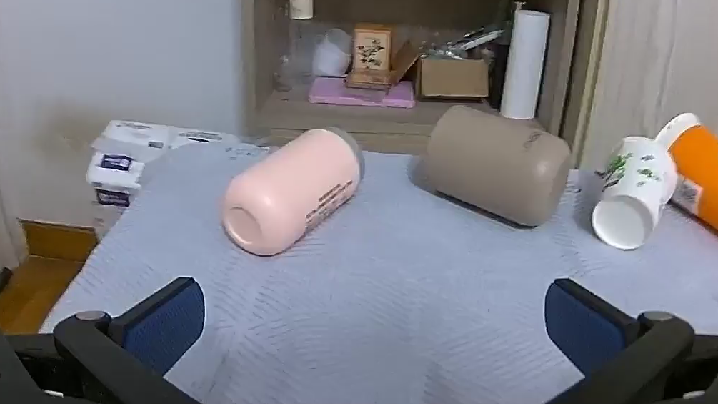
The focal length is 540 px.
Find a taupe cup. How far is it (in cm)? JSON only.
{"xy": [495, 163], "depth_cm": 40.1}
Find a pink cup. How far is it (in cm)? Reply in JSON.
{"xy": [290, 191], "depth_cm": 35.2}
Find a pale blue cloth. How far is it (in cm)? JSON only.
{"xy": [399, 289], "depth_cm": 34.1}
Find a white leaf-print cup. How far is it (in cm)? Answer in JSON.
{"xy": [634, 188], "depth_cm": 37.5}
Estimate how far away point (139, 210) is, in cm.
40.4
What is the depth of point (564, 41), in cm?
75.6
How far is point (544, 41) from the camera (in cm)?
80.7
